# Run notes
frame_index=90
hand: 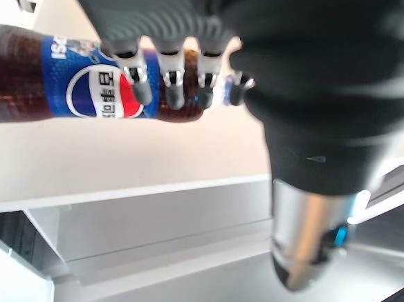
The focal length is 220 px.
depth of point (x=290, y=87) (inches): 2.6
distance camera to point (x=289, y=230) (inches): 3.9
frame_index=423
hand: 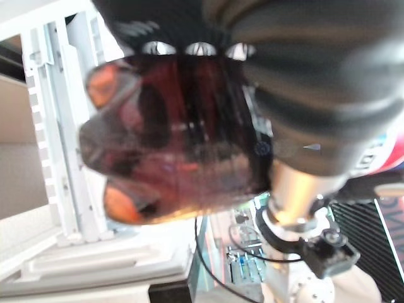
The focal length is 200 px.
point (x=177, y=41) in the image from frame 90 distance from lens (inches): 3.7
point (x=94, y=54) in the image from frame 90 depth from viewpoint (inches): 6.1
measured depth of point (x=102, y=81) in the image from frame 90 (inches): 6.1
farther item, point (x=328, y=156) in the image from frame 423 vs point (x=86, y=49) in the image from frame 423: point (x=86, y=49) in the image from frame 423
